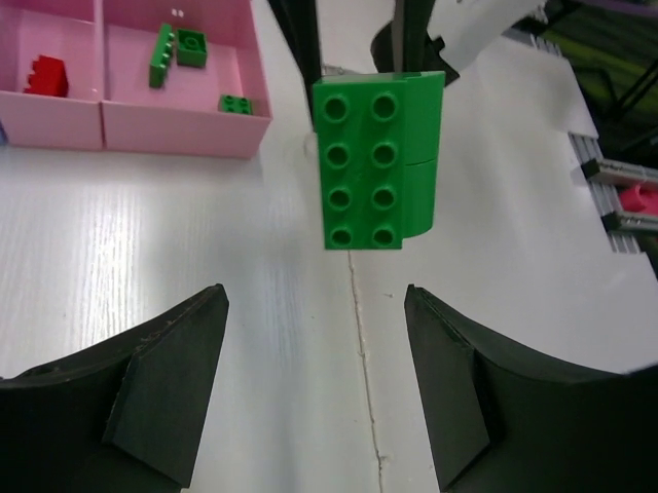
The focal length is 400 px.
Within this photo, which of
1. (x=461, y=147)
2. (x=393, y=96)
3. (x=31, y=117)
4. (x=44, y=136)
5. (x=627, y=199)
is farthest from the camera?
(x=627, y=199)

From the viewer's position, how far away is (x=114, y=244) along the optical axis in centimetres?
35.9

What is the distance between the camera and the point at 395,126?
13.9 centimetres

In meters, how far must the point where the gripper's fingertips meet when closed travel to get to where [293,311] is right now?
0.264

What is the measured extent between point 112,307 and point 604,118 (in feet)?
9.779

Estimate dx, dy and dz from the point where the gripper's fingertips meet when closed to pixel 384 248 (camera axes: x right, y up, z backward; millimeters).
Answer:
(27, 18, -9)

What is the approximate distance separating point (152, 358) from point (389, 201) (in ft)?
0.315

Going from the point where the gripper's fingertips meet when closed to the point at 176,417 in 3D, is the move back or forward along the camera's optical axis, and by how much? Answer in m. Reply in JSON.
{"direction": "back", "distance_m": 0.046}

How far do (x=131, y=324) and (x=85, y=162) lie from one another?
0.525 ft

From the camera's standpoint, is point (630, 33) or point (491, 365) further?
point (630, 33)

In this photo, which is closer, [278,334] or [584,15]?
[278,334]

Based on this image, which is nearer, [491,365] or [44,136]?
[491,365]

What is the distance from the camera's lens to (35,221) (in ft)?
1.115

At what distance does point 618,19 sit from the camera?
318.7 cm

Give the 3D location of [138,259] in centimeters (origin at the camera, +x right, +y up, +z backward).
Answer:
(-17.6, -1.1, -36.3)

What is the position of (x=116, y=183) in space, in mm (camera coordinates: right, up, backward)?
(-205, 60, -380)

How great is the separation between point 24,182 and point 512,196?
1.990 ft

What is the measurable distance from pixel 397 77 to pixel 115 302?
30.9 centimetres

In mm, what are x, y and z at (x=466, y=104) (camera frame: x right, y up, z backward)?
(217, 233, -654)

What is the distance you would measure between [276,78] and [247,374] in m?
0.360

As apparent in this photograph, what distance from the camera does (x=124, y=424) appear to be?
7.8 centimetres

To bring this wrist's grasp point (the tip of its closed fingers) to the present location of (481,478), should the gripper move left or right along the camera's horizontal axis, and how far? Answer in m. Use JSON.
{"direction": "right", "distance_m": 0.036}

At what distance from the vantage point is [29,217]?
0.339m

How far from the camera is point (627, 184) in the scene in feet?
2.476

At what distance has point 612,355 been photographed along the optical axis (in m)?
0.577

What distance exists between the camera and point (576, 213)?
26.38 inches

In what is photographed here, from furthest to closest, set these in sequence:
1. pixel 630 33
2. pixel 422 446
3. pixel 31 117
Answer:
pixel 630 33 → pixel 422 446 → pixel 31 117
